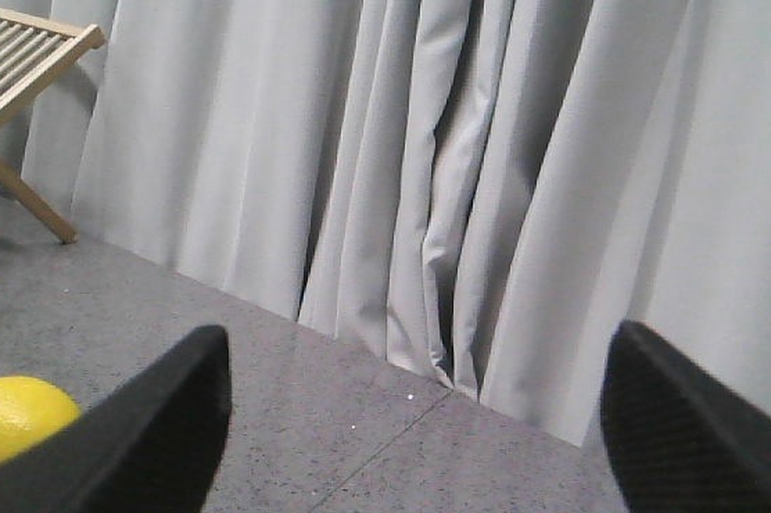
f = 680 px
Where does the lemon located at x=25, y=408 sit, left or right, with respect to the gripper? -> left
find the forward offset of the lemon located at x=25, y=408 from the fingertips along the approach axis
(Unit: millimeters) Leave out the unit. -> 227
